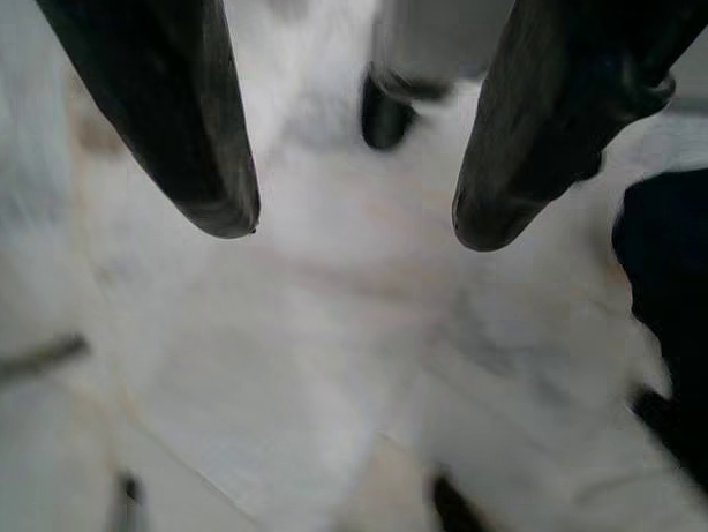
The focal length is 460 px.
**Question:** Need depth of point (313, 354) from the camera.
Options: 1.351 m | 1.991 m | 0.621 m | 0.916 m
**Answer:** 0.621 m

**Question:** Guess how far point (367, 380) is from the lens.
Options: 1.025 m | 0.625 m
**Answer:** 0.625 m

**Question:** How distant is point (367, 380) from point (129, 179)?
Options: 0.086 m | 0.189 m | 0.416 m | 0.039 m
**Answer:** 0.416 m

